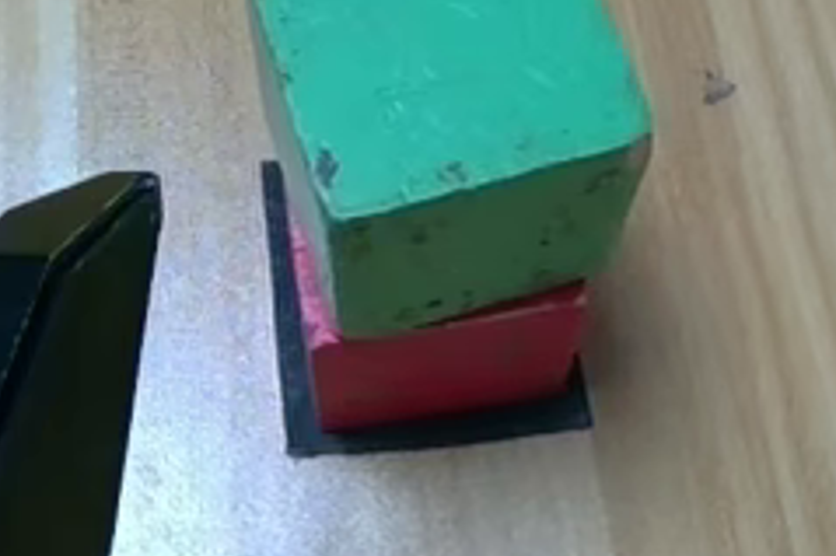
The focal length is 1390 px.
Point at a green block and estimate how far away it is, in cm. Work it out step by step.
Location: (445, 99)
Opposite edges: (280, 149), (627, 53)
Size in the image = sqrt((627 - 280)^2 + (149 - 53)^2) = 360 px
True size ≈ 4.5 cm
Depth = focal length * true size / size in the image = 1390 * 4.5 / 360 = 17.4 cm
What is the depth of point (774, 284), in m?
0.242
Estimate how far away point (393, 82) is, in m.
0.170
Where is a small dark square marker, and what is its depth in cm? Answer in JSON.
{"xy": [522, 417], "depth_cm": 22.9}
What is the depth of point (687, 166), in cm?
25.3
